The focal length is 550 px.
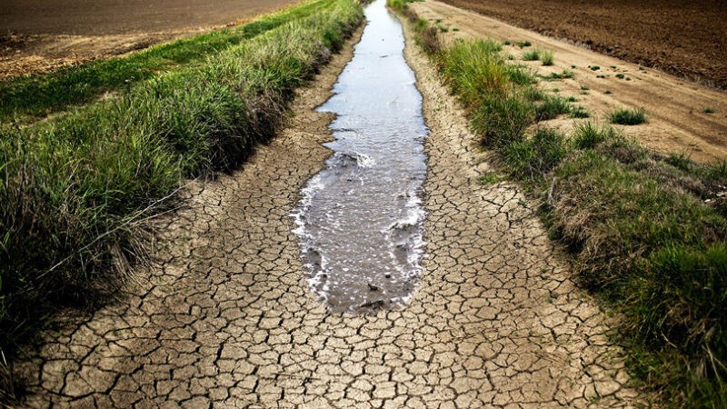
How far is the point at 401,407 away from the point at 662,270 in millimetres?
2156

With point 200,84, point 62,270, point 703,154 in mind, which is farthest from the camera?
point 200,84

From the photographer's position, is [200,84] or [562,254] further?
[200,84]

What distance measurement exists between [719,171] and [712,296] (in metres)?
3.30

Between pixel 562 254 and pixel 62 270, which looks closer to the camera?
pixel 62 270

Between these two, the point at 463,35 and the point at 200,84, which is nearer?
the point at 200,84

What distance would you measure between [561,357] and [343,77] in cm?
1261

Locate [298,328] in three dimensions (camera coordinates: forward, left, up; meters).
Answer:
(4.83, 0.57, -1.09)

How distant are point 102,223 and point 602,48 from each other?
1658 centimetres

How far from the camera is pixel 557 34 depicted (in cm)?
2089

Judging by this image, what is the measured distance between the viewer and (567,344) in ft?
14.3

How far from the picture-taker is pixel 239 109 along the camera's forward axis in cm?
874

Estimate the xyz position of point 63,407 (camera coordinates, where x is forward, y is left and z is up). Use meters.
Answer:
(3.62, 1.99, -1.34)

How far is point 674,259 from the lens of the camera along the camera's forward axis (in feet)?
13.0

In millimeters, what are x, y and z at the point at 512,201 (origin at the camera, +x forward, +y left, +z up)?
(6742, -1839, 39)

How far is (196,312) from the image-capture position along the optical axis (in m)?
4.90

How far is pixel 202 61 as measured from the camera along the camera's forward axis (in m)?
14.3

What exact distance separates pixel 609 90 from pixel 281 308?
915cm

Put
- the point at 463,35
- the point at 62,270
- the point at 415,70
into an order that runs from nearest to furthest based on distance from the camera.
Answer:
the point at 62,270 < the point at 415,70 < the point at 463,35

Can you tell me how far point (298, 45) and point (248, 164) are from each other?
7281mm

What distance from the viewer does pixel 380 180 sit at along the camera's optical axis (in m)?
8.23

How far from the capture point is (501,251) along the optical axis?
5875 mm

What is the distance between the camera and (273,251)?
6.08 meters
